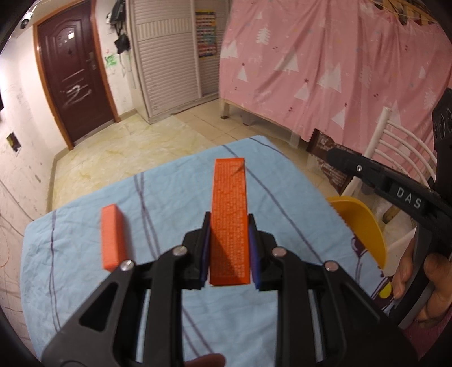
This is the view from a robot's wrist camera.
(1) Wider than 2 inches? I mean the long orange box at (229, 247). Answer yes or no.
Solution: no
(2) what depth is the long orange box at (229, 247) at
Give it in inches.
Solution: Roughly 3.8 inches from the viewpoint.
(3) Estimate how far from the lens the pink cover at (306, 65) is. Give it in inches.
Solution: Around 38.7 inches.
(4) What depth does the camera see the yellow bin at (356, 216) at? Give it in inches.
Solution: Depth: 14.2 inches.
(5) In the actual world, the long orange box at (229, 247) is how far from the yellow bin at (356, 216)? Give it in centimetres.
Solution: 43.3 centimetres
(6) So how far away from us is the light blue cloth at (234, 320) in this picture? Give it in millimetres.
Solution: Roughly 129 millimetres from the viewpoint.
